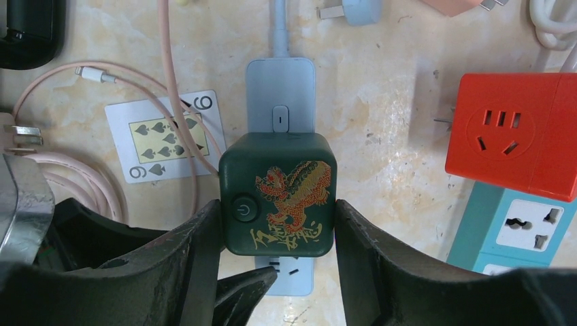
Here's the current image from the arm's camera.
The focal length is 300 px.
How much more must the gripper move forward for its fingers to be level with the red cube socket? I need it in millimetres.
26 mm.
How much more must the gripper move forward for its fingers to be level with the dark green cube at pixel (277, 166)? I need it in millimetres.
5 mm.
How much more must the gripper move forward for its fingers to be level with the pale blue power strip at pixel (516, 222)? I need it in millimetres.
16 mm.
Sideways, where's the red cube socket compared to the fingertips? I need it in millimetres.
118 mm right.
Which side of the fingers is the pale blue power strip at pixel (516, 222) on, and how far over? I need it in millimetres.
157 mm right.
gripper axis vs the dark green cube: inside 10 mm? Answer yes or no.
No.
